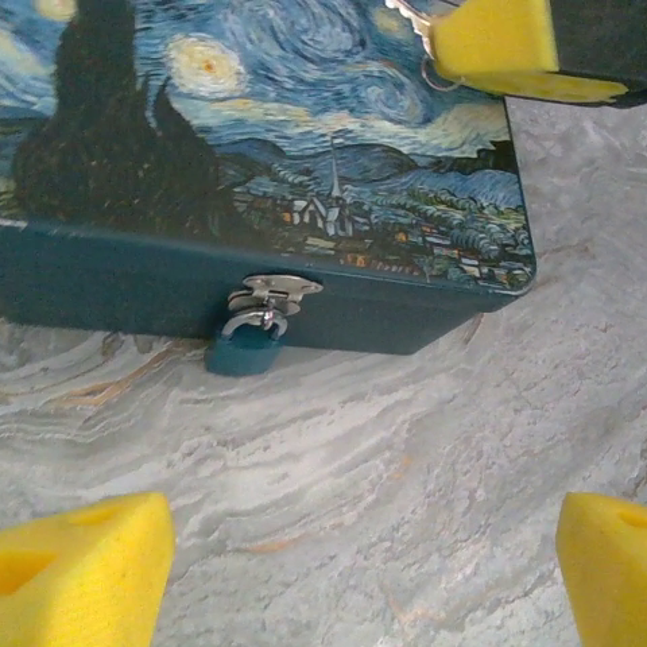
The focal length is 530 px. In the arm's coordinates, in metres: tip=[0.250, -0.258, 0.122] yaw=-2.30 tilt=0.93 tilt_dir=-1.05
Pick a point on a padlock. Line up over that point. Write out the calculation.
Padlock: at (244, 353)
Going straight down, the gripper lands at: (244, 540)
Offset right in the picture ≈ -0.011 m
Offset up in the picture ≈ 0.059 m
Picture right, in the arm's axes = (cos(yaw), sin(yaw)) = (cos(-2.30), sin(-2.30)) = (-0.666, -0.746)
Picture up, in the arm's axes = (-sin(yaw), cos(yaw)) = (0.746, -0.666)
Move = offset right * picture right + offset up * picture up = -0.011 * (-0.666, -0.746) + 0.059 * (0.746, -0.666) = (0.051, -0.031) m
Goal = tip + move = (0.250, -0.258) + (0.051, -0.031) = (0.301, -0.289) m
Distance to move = sqrt(0.051^2 + (-0.031)^2) = 0.060 m
Lined up already (within 0.02 m)? 0.060 >= 0.02, so no
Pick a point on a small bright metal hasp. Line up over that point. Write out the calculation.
Small bright metal hasp: at (272, 286)
Going straight down, the gripper lands at: (244, 540)
Offset right in the picture ≈ -0.010 m, ignoring height (the point only appears right of the landing spot because of the viewpoint)
Offset up in the picture ≈ 0.066 m
Picture right, in the arm's axes = (cos(yaw), sin(yaw)) = (cos(-2.30), sin(-2.30)) = (-0.666, -0.746)
Picture up, in the arm's axes = (-sin(yaw), cos(yaw)) = (0.746, -0.666)
Move = offset right * picture right + offset up * picture up = -0.010 * (-0.666, -0.746) + 0.066 * (0.746, -0.666) = (0.056, -0.036) m
Goal = tip + move = (0.250, -0.258) + (0.056, -0.036) = (0.306, -0.294) m
Distance to move = sqrt(0.056^2 + (-0.036)^2) = 0.067 m
Lined up already (within 0.02 m)? 0.067 >= 0.02, so no
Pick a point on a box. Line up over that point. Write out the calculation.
Box: at (190, 121)
Going straight down, the gripper lands at: (244, 540)
Offset right in the picture ≈ -0.040 m
Offset up in the picture ≈ 0.104 m
Picture right, in the arm's axes = (cos(yaw), sin(yaw)) = (cos(-2.30), sin(-2.30)) = (-0.666, -0.746)
Picture up, in the arm's axes = (-sin(yaw), cos(yaw)) = (0.746, -0.666)
Move = offset right * picture right + offset up * picture up = -0.040 * (-0.666, -0.746) + 0.104 * (0.746, -0.666) = (0.104, -0.039) m
Goal = tip + move = (0.250, -0.258) + (0.104, -0.039) = (0.354, -0.297) m
Distance to move = sqrt(0.104^2 + (-0.039)^2) = 0.111 m
Lined up already (within 0.02 m)? 0.111 >= 0.02, so no
